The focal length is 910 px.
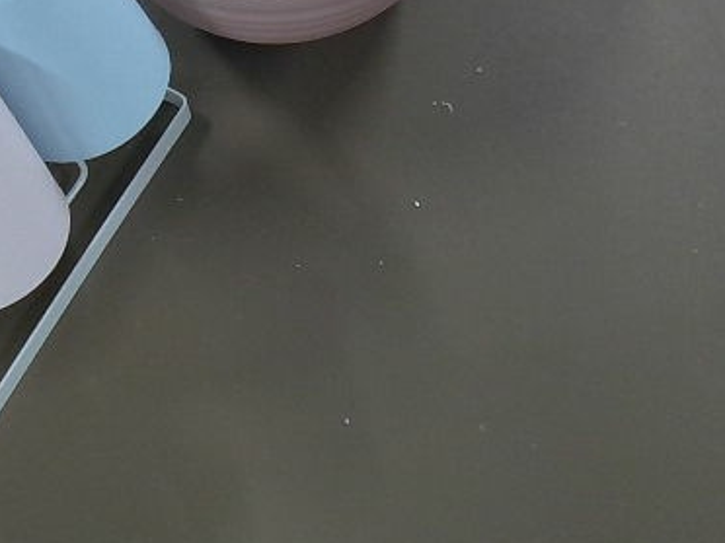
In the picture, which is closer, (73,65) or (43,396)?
(73,65)

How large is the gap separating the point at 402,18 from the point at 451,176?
0.302 feet

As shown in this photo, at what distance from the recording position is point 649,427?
409mm

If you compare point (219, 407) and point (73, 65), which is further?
point (219, 407)

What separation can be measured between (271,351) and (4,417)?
0.412 feet

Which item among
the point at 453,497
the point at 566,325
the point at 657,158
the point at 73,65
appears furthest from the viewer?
the point at 657,158

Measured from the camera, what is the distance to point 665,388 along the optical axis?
1.362ft

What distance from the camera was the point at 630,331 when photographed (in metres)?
0.42

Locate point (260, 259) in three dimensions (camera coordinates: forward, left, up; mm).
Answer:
(430, 49, 6)

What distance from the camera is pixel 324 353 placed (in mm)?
416

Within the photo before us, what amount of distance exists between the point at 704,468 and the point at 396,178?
191 mm

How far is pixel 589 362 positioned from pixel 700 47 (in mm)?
177

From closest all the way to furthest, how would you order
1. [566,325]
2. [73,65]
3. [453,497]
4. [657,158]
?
[73,65] < [453,497] < [566,325] < [657,158]

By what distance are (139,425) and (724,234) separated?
286 mm

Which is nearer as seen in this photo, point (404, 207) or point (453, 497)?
point (453, 497)

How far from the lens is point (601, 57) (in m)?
0.47

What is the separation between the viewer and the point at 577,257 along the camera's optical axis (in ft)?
1.43

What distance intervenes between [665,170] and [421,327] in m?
0.14

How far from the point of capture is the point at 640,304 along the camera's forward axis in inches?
16.84

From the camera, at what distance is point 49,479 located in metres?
0.39

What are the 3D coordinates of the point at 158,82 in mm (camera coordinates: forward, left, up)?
(353, 80, 74)

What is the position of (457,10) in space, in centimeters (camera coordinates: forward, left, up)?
(47.9, -4.8, 13.4)

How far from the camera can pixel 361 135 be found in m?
0.45
